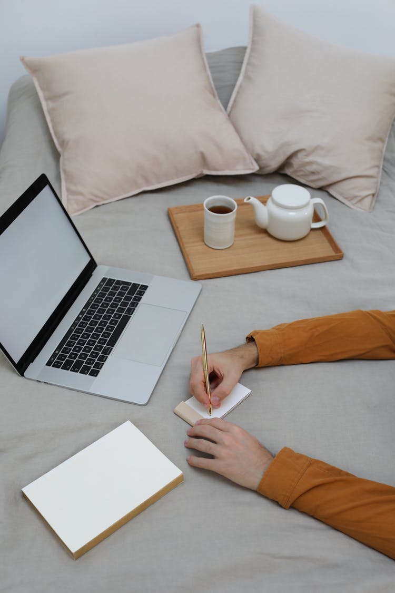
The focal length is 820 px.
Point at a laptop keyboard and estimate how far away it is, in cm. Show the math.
Pixel: (97, 327)
Edges: (65, 370), (131, 282)
Size in pixels = sqrt((131 - 65)**2 + (370 - 282)**2) = 110 px
Real size ~ 21.5 cm
Distance = focal length * real size / size in pixels = 820 * 21.5 / 110 = 160.3 cm
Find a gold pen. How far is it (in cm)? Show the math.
Pixel: (205, 367)
Edges: (201, 324), (209, 414)
Size in pixels = sqrt((209 - 201)**2 + (414 - 324)**2) = 90 px
Real size ~ 15.9 cm
Distance = focal length * real size / size in pixels = 820 * 15.9 / 90 = 144.9 cm
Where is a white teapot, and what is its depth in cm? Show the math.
Pixel: (288, 212)
Edges: (244, 200), (328, 214)
Size in pixels = sqrt((328 - 244)**2 + (214 - 200)**2) = 85 px
Real size ~ 18.8 cm
Distance = focal length * real size / size in pixels = 820 * 18.8 / 85 = 181.4 cm
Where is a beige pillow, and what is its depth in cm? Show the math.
Pixel: (135, 119)
Edges: (44, 112), (233, 128)
Size in pixels = sqrt((233 - 44)**2 + (128 - 112)**2) = 190 px
Real size ~ 44.9 cm
Distance = focal length * real size / size in pixels = 820 * 44.9 / 190 = 193.8 cm
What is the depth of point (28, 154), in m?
1.997
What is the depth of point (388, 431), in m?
1.448
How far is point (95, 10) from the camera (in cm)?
220.5
